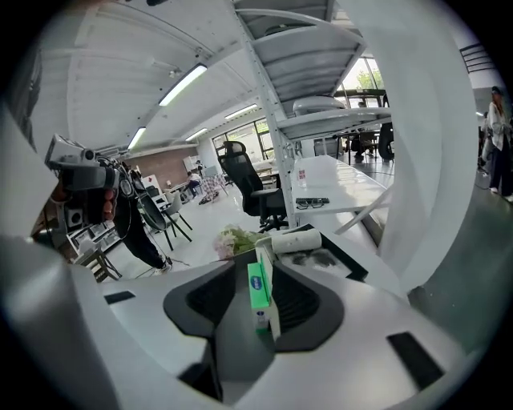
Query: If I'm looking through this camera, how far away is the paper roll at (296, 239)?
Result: 195 mm.
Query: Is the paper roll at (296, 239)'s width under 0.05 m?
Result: Yes.
